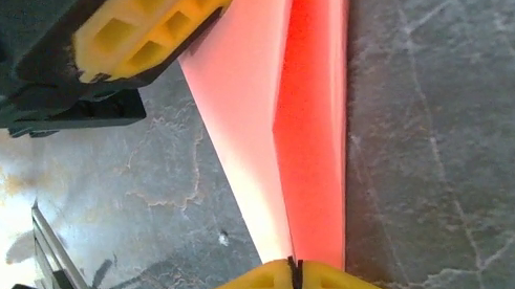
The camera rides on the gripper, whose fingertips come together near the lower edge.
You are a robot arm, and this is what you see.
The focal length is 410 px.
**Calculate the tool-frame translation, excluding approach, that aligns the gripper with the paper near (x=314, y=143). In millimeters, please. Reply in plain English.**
Move 2 millimeters to the right and 27 millimeters up.

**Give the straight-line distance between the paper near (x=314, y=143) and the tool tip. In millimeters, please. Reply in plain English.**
My estimate: 32 millimeters.

